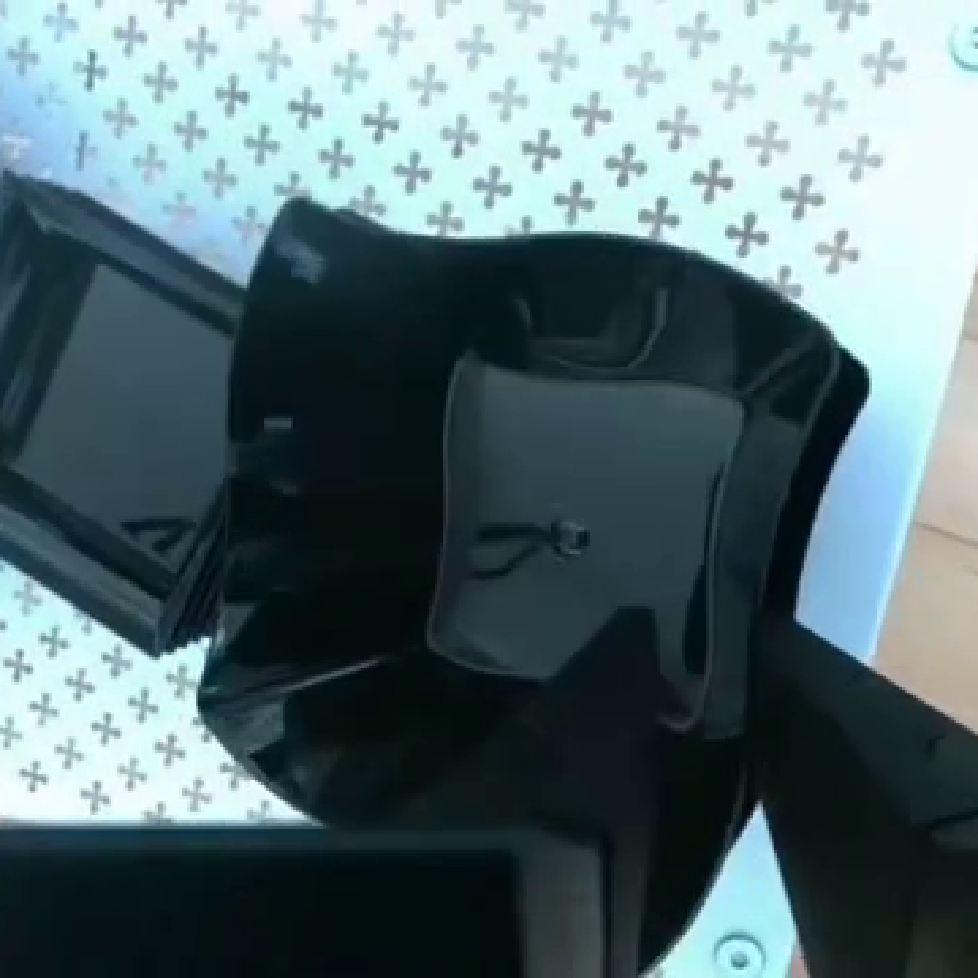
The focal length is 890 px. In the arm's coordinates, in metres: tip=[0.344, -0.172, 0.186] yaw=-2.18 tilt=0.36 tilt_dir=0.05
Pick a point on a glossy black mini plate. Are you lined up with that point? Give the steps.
Glossy black mini plate: at (69, 438)
Where the gripper would land: (744, 576)
Error right in the picture ≈ -0.126 m
Error up in the picture ≈ 0.024 m
Picture right, in the arm's axes = (cos(yaw), sin(yaw)) = (cos(-2.18), sin(-2.18)) = (-0.572, -0.820)
Picture up, in the arm's axes = (-sin(yaw), cos(yaw)) = (0.820, -0.572)
Move = error right × picture right + error up × picture up = -0.126 × (-0.572, -0.820) + 0.024 × (0.820, -0.572) = (0.092, 0.090) m
New position = tip + move = (0.344, -0.172) + (0.092, 0.090) = (0.436, -0.082) m
Distance to move = √(0.092² + 0.090²) = 0.129 m
Lined up (within 0.02 m)? 0.129 ≥ 0.02, so no
